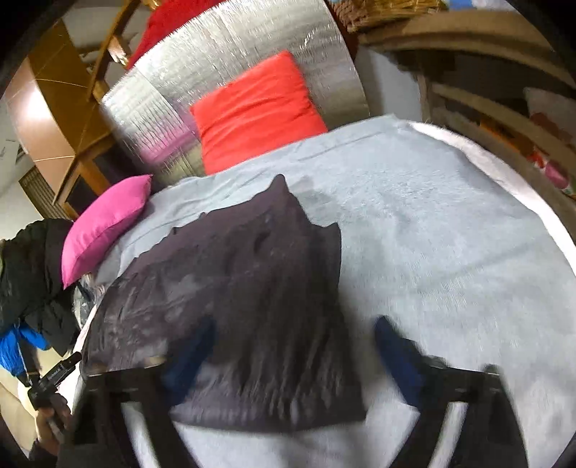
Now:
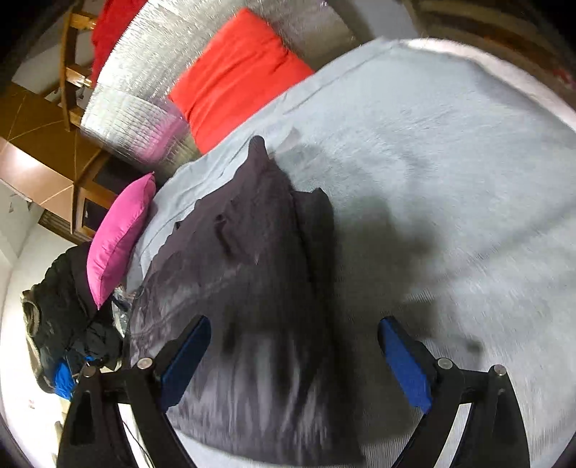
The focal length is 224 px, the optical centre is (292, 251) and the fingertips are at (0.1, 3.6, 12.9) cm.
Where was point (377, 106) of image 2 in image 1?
[381, 174]
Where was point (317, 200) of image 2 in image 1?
[333, 233]
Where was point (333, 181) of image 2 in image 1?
[341, 223]
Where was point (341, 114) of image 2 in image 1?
[351, 173]
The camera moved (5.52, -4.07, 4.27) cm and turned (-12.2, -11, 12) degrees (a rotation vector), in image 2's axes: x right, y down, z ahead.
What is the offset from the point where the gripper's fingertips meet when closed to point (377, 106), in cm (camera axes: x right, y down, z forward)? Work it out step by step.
Match in image 1: (381, 174)
Lens distortion: too large to triangulate
Estimated depth: about 18.6 cm
Right of the camera: about 9.0 cm
Down from the camera: about -15.3 cm
Offset = (right, down, depth) - fingertips = (9.0, -15.3, 18.6) - (0.1, 3.6, 12.9) = (8.9, -18.9, 5.7) cm
Is that point where the fingertips would close? no
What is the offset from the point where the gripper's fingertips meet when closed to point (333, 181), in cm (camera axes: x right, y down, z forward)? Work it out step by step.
Match in image 1: (341, 223)
Lens distortion: small
Without the rotation = (341, 223) rotated by (12.2, 11, -12) degrees = (380, 153)
Disparity in x = 380 - 333 = 47 px
Pixels from centre = 380 - 292 = 88 px
Depth = (focal length * move right - pixels from centre * move ahead) / disparity = (224 * 5.52 - 88 * 4.27) / 47 = (1236.48 - 375.76) / 47 = 860.72 / 47 = 18.3 cm
Right of the camera: about 3.5 cm
Down from the camera: about -6.1 cm
Offset = (right, down, depth) - fingertips = (3.5, -6.1, 18.3) - (0.1, 3.6, 12.9) = (3.4, -9.7, 5.4) cm
Is that point where the fingertips would close? no
